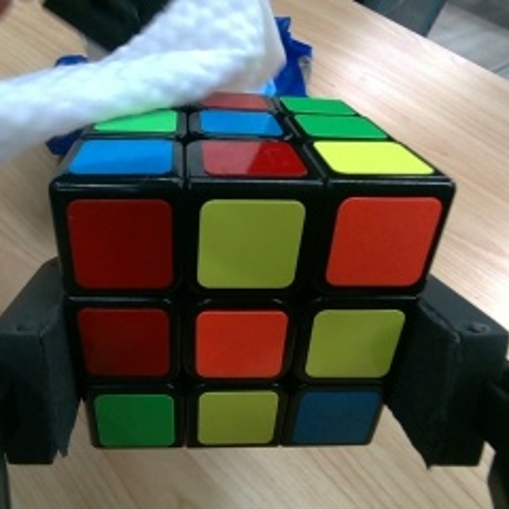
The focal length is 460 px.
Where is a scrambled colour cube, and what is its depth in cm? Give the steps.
Position in the image: (249, 276)
Opposite edges: (64, 270), (427, 270)
Span in pixels = 427 − 64 = 363 px
True span ≈ 5.8 cm
Distance from the camera = focal length × true span / span in pixels = 460 × 5.8 / 363 = 7.3 cm
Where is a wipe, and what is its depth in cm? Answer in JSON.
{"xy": [111, 73], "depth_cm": 11.1}
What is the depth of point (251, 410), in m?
0.086
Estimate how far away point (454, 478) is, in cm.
16.5
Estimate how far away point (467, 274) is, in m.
0.238
